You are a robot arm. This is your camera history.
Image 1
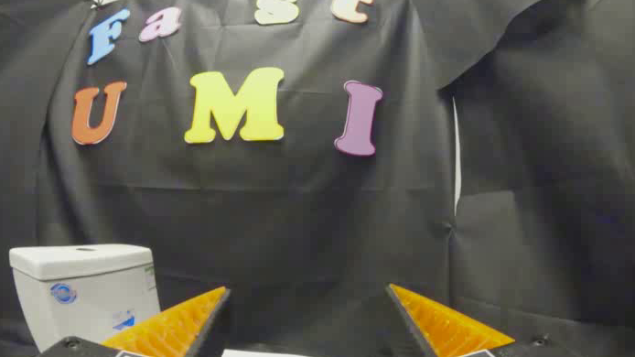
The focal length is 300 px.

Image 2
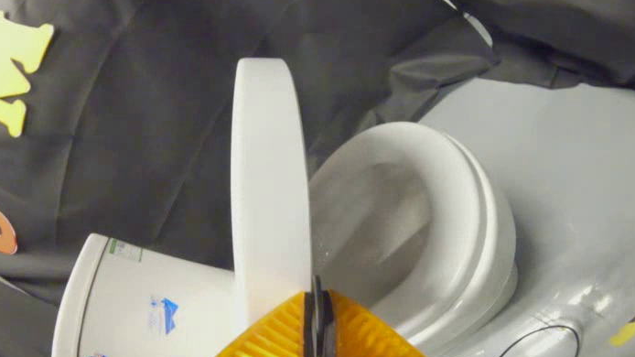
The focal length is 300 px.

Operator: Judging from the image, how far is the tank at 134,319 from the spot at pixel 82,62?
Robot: 30.4in
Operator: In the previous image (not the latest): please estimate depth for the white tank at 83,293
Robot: 14.6in
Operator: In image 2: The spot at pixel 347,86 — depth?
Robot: 38.5in
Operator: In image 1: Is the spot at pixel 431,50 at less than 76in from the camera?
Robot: yep
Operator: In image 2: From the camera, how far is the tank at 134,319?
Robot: 13.6in
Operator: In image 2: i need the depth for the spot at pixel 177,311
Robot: 16.4in
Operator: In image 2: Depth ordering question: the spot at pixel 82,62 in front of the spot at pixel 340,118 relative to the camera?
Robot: yep
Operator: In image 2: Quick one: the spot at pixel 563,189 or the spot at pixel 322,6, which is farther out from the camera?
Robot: the spot at pixel 322,6
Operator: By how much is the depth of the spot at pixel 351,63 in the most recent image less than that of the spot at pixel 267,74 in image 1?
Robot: 5.7in
